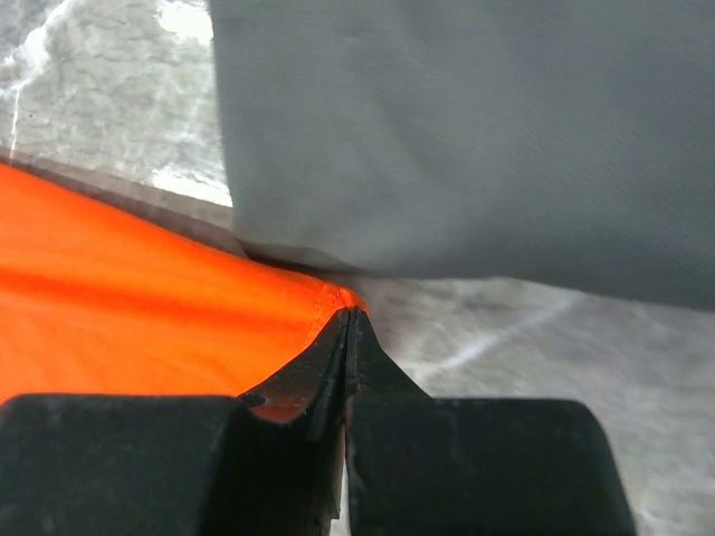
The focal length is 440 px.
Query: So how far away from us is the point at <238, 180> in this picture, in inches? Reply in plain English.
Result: Looking through the camera, the point at <238, 180> is about 6.3 in away.
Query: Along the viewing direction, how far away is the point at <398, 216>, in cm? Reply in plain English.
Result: In camera coordinates, the point at <398, 216> has a depth of 14.4 cm.
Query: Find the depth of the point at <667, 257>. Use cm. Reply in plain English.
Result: The camera is separated from the point at <667, 257> by 12.0 cm.
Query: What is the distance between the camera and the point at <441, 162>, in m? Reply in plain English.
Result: In this image, the depth of the point at <441, 162> is roughly 0.129 m.
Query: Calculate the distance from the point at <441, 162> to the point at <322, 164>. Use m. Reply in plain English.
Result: Taking depth into account, the point at <441, 162> and the point at <322, 164> are 0.042 m apart.
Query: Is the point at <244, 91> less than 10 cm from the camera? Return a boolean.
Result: false
